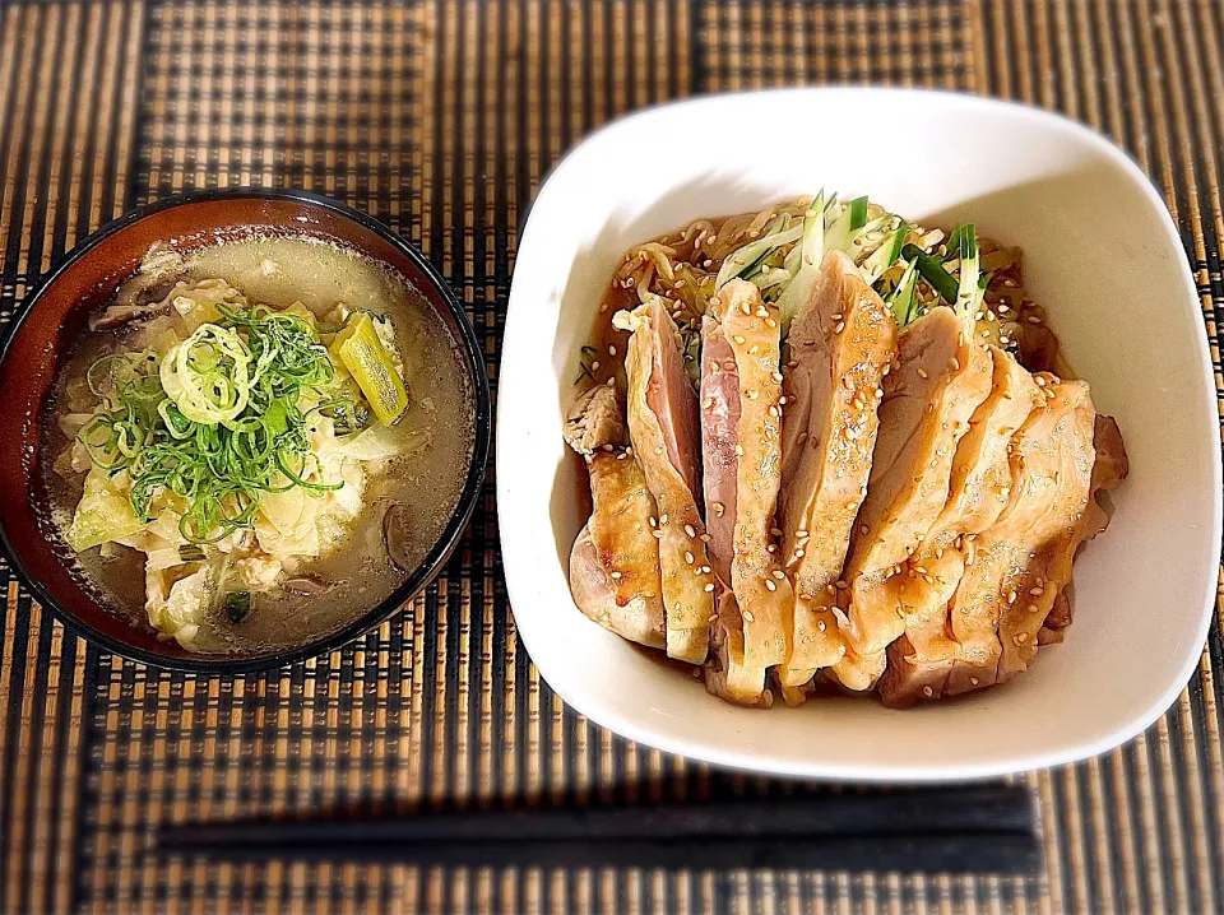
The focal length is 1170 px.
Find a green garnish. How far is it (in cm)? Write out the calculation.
Pixel: (218, 419)
Opposite edges: (103, 468), (333, 366)
Apparent size = √((333 − 103)² + (468 − 366)²) = 252 px
Real size ≈ 6.1 cm
Distance = focal length × real size / apparent size = 1170 × 6.1 / 252 = 28.3 cm
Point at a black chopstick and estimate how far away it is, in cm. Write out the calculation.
Pixel: (668, 836)
Opposite edges: (158, 842), (1032, 830)
Apparent size = √((1032 − 158)² + (842 − 830)²) = 874 px
Real size ≈ 23.4 cm
Distance = focal length × real size / apparent size = 1170 × 23.4 / 874 = 31.3 cm
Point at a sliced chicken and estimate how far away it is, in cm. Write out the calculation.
Pixel: (829, 450)
Opposite edges: (798, 698), (844, 255)
Apparent size = √((844 − 798)² + (698 − 255)²) = 445 px
Real size ≈ 10.2 cm
Distance = focal length × real size / apparent size = 1170 × 10.2 / 445 = 26.8 cm
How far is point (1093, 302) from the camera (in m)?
0.292
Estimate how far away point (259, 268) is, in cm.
30.3
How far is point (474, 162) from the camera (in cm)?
34.4
